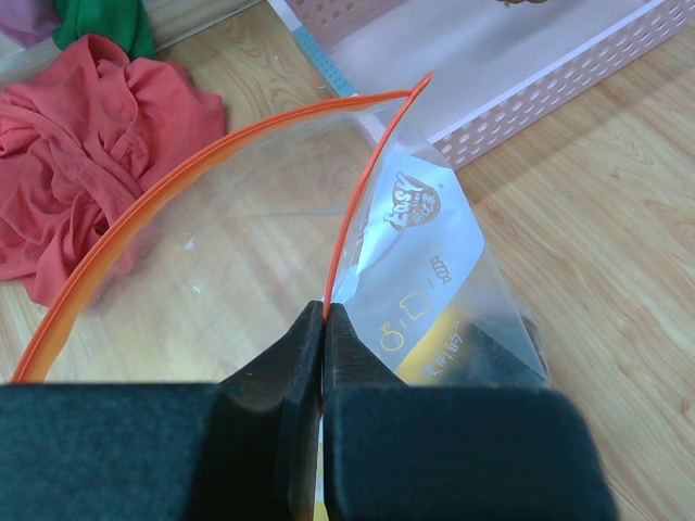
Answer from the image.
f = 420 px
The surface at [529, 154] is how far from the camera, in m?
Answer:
~0.343 metres.
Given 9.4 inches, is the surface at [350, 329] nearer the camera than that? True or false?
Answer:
True.
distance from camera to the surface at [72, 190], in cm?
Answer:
~36.6 centimetres.
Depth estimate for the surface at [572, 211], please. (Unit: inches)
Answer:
~12.7 inches.
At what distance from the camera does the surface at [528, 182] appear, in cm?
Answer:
~33.6 centimetres.
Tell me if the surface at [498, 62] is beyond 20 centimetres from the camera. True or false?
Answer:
True.
